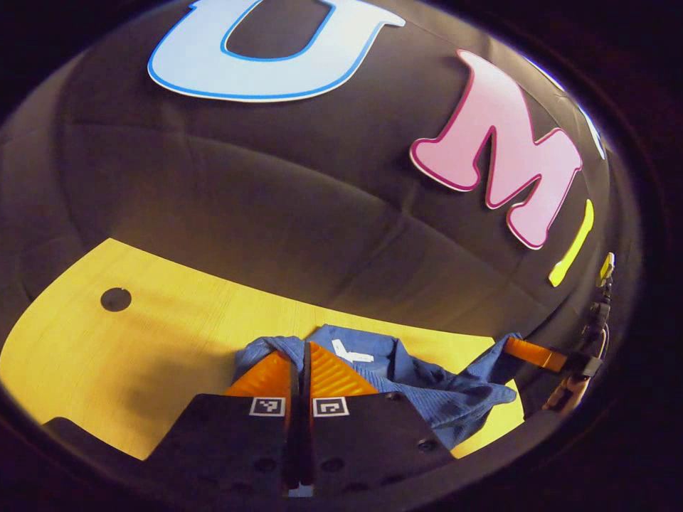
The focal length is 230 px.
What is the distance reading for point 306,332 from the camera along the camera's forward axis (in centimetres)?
36.5

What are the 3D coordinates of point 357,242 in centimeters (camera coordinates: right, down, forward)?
(2.5, -2.3, 35.4)

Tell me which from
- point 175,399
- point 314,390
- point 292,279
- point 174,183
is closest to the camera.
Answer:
point 314,390

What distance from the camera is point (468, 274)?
1.327 feet

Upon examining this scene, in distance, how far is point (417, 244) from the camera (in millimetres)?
358

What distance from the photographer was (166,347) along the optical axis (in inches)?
8.33

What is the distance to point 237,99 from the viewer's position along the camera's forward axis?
19.0 cm

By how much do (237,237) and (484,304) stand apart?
22.63 inches

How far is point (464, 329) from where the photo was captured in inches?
21.50

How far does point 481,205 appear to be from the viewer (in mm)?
312

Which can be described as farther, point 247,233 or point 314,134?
point 247,233

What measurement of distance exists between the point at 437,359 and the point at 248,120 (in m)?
0.58

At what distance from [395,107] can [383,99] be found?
19 mm

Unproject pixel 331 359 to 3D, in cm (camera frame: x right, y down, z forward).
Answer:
(-0.3, 6.5, 11.5)

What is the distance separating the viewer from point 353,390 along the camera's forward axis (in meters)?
0.09

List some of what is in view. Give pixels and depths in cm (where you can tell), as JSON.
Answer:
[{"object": "yellow wooden counter", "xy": [144, 370], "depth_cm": 16.4}, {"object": "blue garment", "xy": [414, 387]}, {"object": "white label", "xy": [350, 355], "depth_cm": 34.4}]

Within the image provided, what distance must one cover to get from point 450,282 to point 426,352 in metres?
0.18

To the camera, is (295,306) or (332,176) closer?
(332,176)
